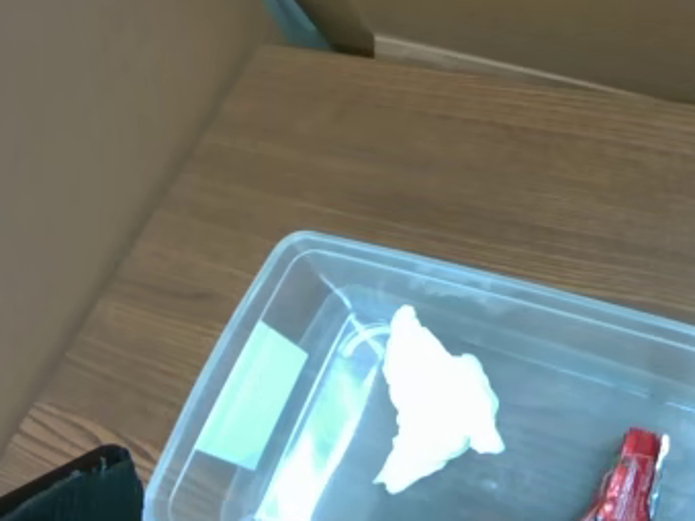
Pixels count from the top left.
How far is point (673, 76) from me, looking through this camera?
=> 47.2 cm
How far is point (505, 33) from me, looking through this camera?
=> 54.5 cm
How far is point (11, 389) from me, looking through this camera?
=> 56.4 cm
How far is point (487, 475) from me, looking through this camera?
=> 40.2 cm
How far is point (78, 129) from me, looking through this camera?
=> 55.5 cm
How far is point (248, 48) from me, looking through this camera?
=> 68.2 cm
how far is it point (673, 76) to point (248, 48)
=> 40.9 cm
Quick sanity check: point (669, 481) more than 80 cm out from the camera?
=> no
